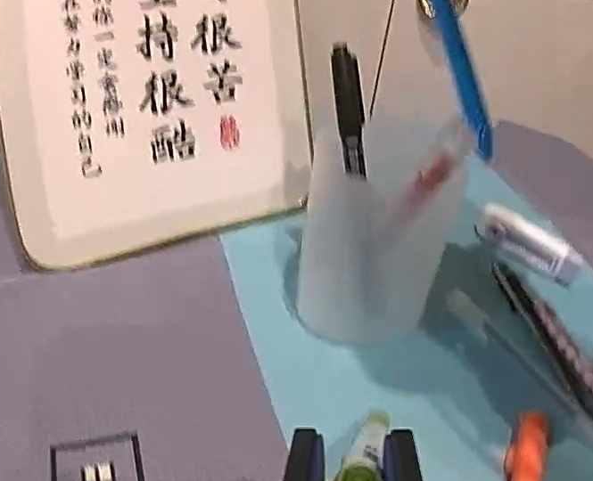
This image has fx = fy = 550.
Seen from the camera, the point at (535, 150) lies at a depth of fifty-two centimetres.
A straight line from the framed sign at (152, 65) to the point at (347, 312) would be eighteen centimetres long.
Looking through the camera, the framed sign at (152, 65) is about thirty centimetres away.
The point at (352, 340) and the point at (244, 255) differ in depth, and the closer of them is the point at (352, 340).
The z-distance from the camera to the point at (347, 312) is twenty-six centimetres.
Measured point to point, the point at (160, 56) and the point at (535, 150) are thirty-nine centimetres apart.
